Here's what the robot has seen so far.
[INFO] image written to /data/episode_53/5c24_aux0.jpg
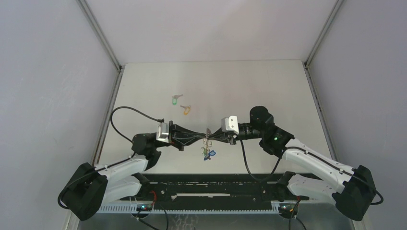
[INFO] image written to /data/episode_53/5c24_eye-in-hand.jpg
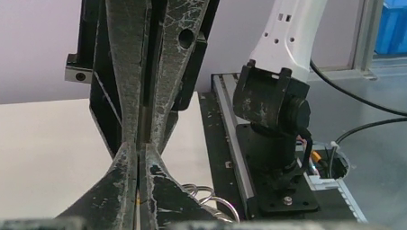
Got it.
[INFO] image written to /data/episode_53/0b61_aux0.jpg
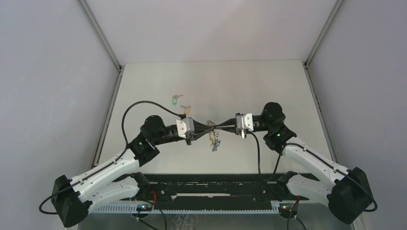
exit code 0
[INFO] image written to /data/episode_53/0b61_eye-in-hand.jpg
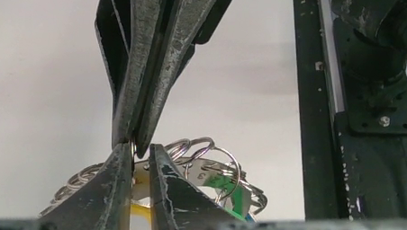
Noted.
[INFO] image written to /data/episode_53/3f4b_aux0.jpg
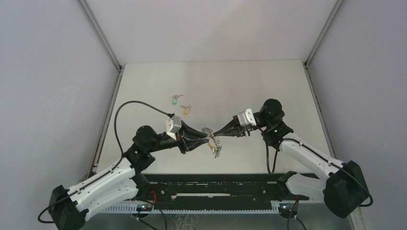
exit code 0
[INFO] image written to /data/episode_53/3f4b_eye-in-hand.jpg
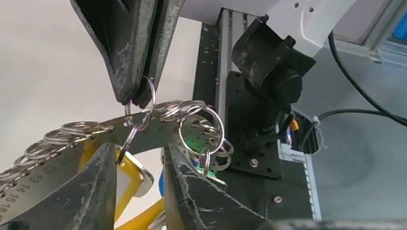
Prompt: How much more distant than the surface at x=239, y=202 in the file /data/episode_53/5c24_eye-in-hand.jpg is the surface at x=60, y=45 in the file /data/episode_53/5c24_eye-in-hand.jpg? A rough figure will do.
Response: The surface at x=60, y=45 in the file /data/episode_53/5c24_eye-in-hand.jpg is 10 inches farther back.

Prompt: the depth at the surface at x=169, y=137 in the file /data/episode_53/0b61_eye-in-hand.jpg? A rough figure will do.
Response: It's roughly 19 inches from the lens.

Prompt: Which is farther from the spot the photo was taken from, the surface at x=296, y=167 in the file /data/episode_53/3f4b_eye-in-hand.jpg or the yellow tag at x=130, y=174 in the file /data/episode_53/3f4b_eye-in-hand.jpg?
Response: Looks like the surface at x=296, y=167 in the file /data/episode_53/3f4b_eye-in-hand.jpg.

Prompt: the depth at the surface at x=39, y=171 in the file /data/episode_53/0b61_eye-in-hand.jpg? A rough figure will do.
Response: Approximately 19 inches.

